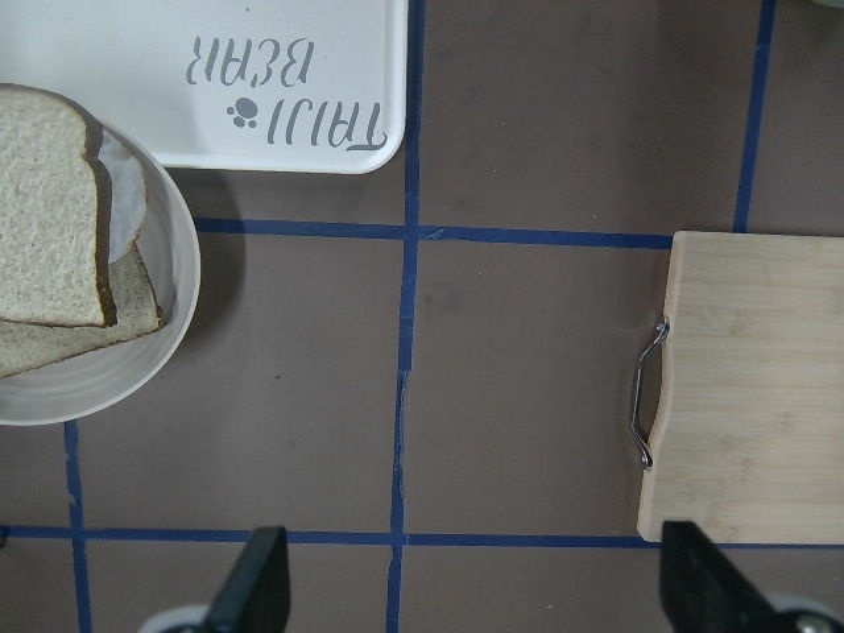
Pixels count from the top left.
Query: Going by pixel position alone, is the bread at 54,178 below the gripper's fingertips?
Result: No.
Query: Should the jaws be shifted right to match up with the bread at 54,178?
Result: no
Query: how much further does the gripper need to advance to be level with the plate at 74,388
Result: 26.8 centimetres or so.
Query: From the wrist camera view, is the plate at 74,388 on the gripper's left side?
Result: yes
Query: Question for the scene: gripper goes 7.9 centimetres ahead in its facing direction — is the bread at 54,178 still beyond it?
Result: yes
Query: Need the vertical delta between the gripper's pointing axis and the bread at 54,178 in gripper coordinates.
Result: I'd say 11.6 centimetres up.
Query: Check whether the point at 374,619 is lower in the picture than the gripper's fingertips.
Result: Yes.
